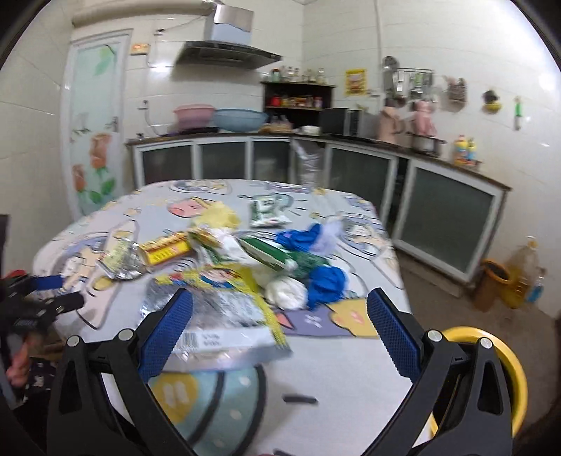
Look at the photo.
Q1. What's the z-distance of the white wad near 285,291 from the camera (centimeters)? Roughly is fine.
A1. It's about 27 centimeters away.

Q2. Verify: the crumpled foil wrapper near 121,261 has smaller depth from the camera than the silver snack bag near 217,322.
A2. nope

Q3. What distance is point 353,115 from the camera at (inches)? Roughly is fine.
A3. It's 60 inches away.

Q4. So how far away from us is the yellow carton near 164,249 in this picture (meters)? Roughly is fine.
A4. Approximately 0.31 meters.

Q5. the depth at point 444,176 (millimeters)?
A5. It's roughly 924 millimeters from the lens.

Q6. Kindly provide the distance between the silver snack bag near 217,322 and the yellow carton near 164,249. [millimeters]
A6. Roughly 165 millimeters.

